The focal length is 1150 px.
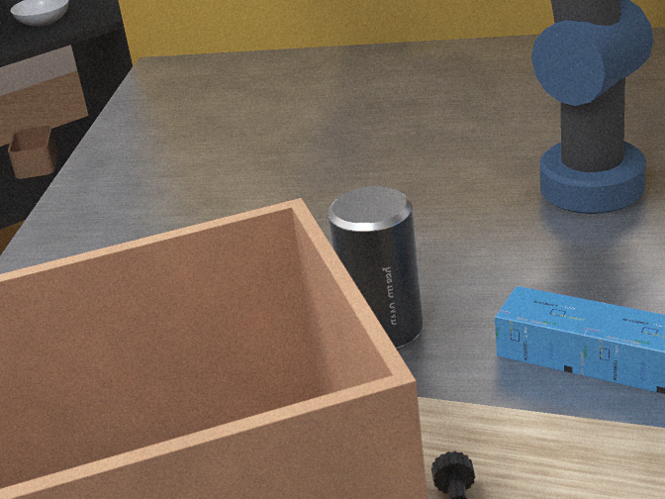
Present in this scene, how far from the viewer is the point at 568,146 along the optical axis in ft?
3.547

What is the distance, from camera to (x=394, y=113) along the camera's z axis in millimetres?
1320

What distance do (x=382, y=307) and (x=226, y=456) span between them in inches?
15.30

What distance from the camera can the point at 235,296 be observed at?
0.726m

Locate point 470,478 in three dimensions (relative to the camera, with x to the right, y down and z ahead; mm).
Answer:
(94, 156, 784)

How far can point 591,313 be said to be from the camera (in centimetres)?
88.6

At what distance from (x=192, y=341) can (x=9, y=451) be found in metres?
0.136

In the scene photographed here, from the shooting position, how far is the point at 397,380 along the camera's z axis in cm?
55.2

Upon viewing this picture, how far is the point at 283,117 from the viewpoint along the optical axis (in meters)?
1.346

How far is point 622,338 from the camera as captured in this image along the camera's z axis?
0.855m

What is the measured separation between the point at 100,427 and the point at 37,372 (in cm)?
6.1

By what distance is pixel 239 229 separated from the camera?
70.4 cm

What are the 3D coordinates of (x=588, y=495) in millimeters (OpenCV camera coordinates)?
(172, 165, 776)

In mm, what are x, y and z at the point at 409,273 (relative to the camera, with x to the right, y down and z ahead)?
(60, 19, 910)

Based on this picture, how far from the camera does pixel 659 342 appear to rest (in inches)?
33.31

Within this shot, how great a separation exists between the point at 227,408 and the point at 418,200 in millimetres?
437

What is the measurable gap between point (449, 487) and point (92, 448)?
9.35 inches
